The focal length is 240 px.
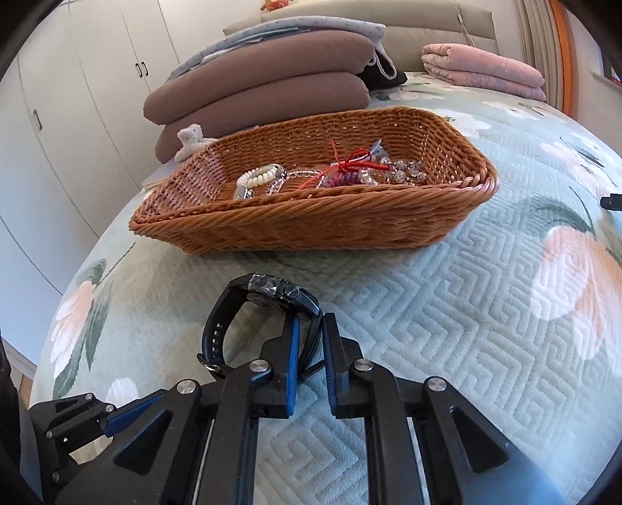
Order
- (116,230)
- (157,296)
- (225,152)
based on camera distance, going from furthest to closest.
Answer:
(116,230) → (225,152) → (157,296)

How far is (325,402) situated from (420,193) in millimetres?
115

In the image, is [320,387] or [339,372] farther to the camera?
[320,387]

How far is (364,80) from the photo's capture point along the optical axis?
0.61m

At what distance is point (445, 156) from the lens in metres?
0.16

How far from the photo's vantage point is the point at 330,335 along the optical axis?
0.10 m

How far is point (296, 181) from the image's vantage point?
0.724 feet

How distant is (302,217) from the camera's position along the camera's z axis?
12.3 centimetres

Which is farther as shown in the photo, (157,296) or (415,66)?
(415,66)

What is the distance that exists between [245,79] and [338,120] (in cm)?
38.5

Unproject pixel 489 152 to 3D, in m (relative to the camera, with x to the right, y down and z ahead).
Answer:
(0.250, -0.148, 0.239)

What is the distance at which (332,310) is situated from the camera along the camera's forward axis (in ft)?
0.48

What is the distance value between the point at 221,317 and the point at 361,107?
54.4 centimetres

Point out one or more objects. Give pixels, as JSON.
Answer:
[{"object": "white bead bracelet", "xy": [261, 177]}, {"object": "red cord", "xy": [358, 165]}, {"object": "black watch", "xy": [264, 311]}]

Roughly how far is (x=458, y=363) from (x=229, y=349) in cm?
13.8

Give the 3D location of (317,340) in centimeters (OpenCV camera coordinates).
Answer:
(0.4, 4.1, 11.6)

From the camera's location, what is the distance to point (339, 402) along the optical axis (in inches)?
2.58

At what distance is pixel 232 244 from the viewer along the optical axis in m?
0.18
